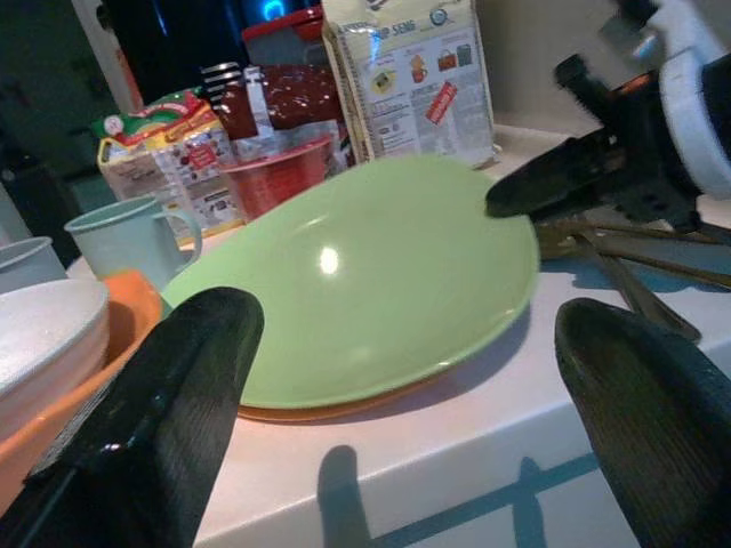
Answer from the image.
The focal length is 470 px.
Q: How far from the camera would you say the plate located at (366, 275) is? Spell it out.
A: Twenty-eight centimetres.
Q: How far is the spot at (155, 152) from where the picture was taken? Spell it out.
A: Fifty-one centimetres.
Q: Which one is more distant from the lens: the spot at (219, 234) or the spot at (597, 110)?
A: The spot at (219, 234).
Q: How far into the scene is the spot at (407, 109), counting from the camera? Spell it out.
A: Forty-seven centimetres.
